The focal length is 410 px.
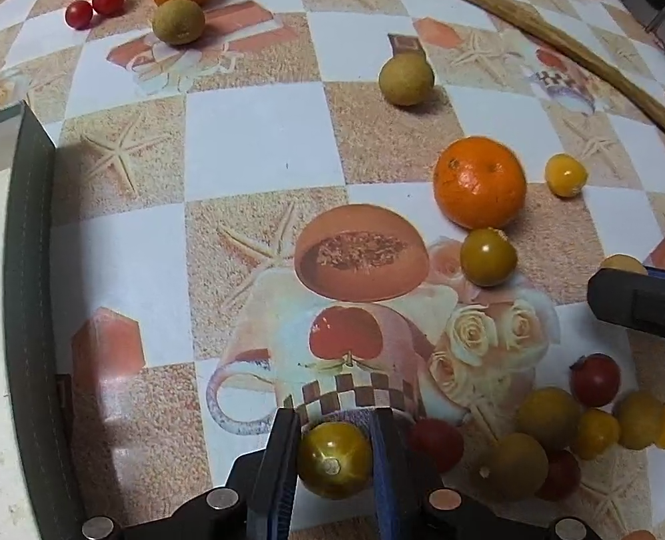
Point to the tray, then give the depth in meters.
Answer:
(29,260), 0.121 meters

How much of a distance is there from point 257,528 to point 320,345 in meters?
0.081

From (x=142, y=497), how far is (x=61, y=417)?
42mm

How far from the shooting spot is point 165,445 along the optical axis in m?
0.124

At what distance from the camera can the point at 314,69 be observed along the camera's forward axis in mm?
193

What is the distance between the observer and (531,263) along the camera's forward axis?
6.71 inches

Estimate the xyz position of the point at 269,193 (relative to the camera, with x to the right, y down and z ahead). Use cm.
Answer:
(-2.5, -3.1, 16.3)

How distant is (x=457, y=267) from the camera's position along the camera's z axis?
164mm

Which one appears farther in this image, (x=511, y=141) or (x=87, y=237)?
(x=511, y=141)

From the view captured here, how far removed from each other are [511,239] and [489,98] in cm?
8.9

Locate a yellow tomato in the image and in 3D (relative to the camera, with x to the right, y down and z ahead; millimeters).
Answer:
(333, 460), at (0, 51, 103)

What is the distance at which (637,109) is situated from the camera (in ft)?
0.791

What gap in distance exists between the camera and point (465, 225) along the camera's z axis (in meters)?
0.159

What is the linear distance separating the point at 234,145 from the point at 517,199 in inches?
4.67

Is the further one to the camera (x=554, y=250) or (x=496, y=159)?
(x=554, y=250)

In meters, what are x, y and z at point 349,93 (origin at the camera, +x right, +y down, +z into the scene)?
(0.008, -0.087, 0.190)

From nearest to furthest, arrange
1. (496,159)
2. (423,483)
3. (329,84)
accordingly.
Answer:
(423,483), (496,159), (329,84)

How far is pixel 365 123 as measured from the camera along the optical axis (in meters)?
0.184

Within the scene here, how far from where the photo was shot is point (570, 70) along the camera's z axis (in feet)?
0.777
